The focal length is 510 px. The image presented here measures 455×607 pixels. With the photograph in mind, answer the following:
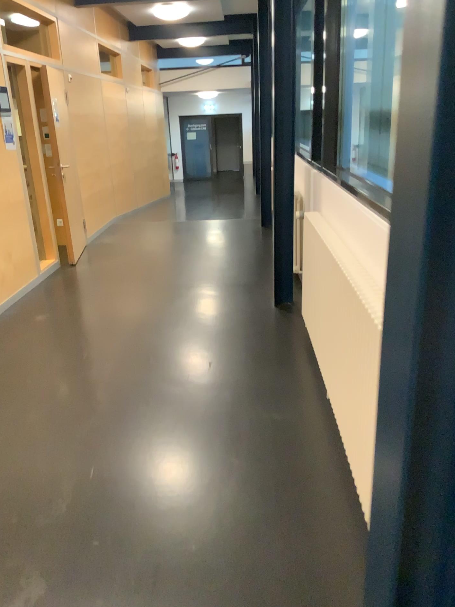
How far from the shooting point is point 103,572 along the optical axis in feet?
5.82

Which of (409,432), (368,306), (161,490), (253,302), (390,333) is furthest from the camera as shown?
(253,302)

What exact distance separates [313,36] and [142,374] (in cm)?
273

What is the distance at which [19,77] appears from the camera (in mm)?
4474

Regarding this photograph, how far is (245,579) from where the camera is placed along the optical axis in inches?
68.1

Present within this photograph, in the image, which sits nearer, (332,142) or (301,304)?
(301,304)

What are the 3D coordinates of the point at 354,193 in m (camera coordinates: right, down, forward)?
(0.64, -0.55, 2.55)

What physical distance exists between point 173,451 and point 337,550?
882 millimetres

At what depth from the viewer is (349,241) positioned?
7.99 ft

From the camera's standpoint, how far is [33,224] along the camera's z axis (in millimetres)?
4861

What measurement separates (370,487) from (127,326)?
3141 mm

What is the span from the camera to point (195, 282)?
15.7 ft

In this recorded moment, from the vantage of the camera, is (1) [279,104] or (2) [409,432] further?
(1) [279,104]

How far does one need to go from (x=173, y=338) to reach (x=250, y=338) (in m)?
0.55

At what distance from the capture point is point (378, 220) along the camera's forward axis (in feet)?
6.81

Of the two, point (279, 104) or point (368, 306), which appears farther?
point (279, 104)

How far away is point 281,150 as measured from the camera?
3.67 m

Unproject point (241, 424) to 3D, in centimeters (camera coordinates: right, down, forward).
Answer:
(7, 61, 258)

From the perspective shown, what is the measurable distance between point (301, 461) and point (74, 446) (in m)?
1.07

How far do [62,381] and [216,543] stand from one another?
1.59 metres

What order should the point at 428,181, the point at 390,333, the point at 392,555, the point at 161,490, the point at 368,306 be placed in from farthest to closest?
the point at 161,490, the point at 368,306, the point at 392,555, the point at 390,333, the point at 428,181

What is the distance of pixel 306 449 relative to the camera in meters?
2.37

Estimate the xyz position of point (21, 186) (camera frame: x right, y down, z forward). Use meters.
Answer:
(-1.85, -1.05, 4.57)
